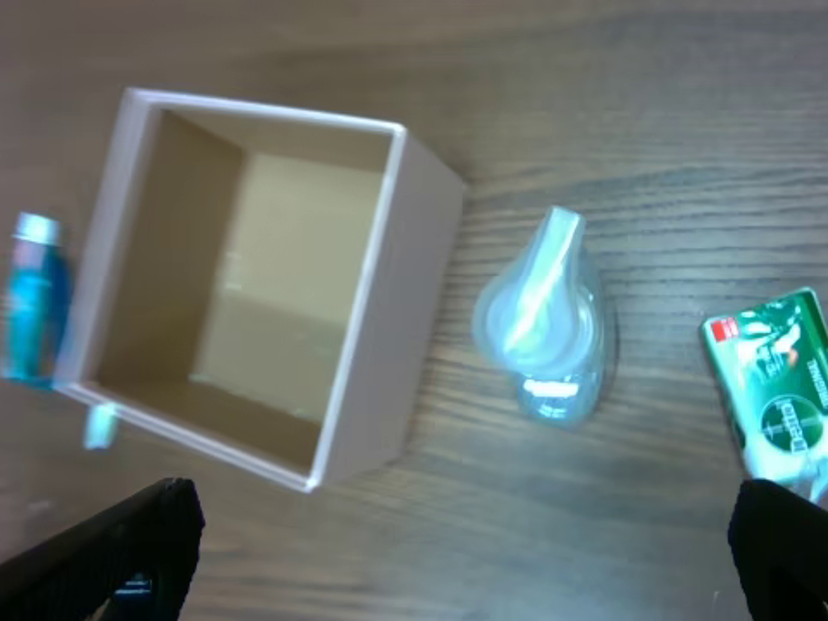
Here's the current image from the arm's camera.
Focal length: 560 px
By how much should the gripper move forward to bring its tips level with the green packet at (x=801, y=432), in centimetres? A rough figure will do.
About 15 centimetres
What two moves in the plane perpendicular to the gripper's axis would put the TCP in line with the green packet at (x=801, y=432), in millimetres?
Right by 166 millimetres / down by 95 millimetres
